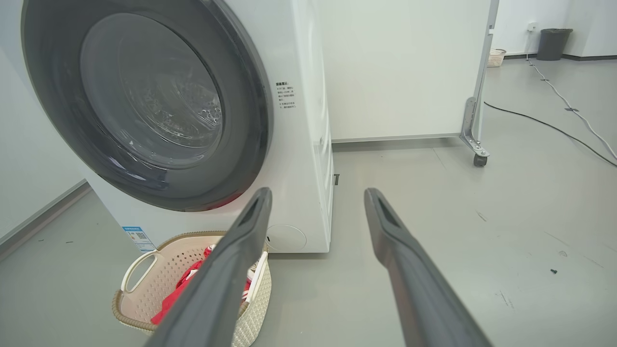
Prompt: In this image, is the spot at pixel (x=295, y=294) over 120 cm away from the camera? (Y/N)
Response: N

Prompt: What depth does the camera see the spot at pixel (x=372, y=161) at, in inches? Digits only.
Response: 40.5

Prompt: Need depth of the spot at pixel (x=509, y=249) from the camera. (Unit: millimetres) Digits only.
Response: 566

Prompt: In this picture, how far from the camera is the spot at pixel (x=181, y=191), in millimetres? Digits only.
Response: 499

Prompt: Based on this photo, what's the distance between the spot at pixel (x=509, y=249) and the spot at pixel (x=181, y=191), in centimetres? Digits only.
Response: 78.1

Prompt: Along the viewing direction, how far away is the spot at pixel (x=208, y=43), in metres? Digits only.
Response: 0.345

